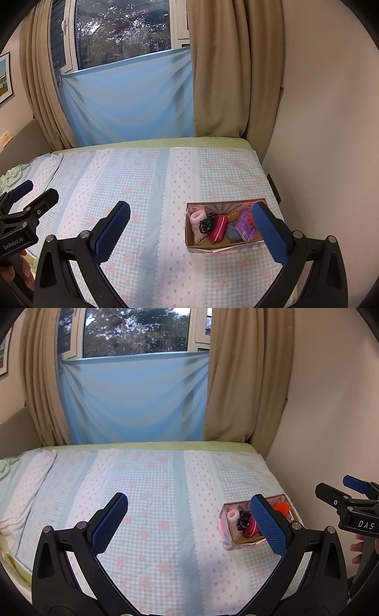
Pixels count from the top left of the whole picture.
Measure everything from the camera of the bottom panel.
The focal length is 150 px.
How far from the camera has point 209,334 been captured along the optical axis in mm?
779

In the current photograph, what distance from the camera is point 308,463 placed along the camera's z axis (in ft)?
2.112

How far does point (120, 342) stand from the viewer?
0.740m

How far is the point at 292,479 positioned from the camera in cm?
77.2

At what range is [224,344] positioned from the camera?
2.139 feet

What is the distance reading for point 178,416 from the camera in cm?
109.4

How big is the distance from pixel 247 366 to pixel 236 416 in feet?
1.113

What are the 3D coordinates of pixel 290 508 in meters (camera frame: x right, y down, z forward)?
(0.431, 0.231, 0.489)

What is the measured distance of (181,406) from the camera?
1.052 metres

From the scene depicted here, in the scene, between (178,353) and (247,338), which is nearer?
(247,338)

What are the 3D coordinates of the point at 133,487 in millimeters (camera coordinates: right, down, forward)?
(-276, 155, 665)

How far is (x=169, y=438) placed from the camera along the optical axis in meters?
1.178

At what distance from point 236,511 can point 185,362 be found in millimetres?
959

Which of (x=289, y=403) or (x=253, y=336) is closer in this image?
(x=253, y=336)

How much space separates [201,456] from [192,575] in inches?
26.05

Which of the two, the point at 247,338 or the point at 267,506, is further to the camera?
the point at 247,338

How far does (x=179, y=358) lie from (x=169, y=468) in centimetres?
74.5

